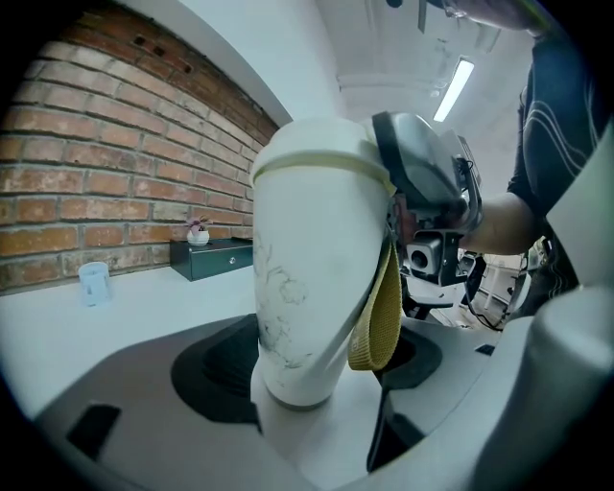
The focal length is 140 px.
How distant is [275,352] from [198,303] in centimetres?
22.5

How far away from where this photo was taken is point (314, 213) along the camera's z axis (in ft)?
0.157

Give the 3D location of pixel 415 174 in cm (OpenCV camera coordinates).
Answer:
(3.8, -2.5, 4.2)

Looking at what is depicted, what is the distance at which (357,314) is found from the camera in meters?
0.061

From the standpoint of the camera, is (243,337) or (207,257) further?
(207,257)

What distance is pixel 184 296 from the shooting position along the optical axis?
0.210 meters

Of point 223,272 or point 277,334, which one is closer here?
point 277,334

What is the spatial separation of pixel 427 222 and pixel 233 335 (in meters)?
0.164

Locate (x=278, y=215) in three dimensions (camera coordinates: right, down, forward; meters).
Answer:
(-0.011, -0.011, 0.052)

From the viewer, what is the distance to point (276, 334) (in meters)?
0.063

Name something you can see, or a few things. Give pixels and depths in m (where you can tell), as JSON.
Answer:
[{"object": "yellow strap", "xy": [375, 325]}, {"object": "bottle", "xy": [307, 250], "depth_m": 0.051}]

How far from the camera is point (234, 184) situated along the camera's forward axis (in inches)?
20.01

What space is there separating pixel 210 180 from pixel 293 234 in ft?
1.720

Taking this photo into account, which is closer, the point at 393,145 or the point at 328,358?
the point at 393,145

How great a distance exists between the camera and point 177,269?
29.3 cm

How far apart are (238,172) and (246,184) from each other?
0.212ft

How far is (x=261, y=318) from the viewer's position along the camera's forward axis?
0.069 m

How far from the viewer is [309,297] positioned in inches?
2.15
